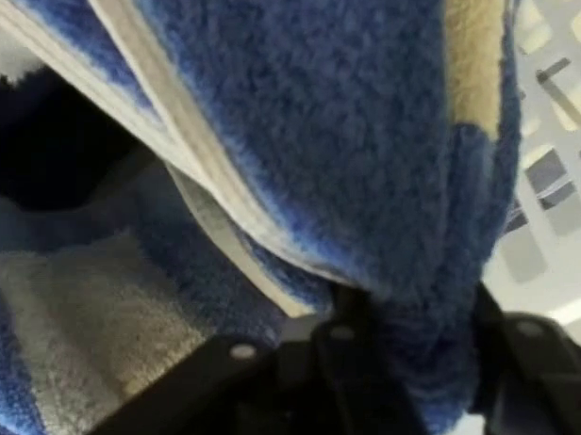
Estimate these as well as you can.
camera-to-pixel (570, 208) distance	41.4 centimeters
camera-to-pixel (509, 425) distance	12.1 centimeters
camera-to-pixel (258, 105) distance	12.6 centimeters
